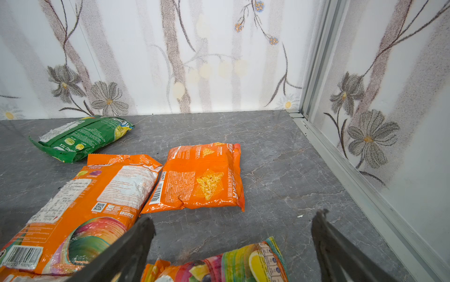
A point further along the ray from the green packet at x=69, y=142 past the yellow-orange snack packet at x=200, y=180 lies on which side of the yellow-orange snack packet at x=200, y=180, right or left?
right
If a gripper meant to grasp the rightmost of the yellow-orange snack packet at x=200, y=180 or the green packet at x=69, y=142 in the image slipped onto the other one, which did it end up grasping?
the green packet
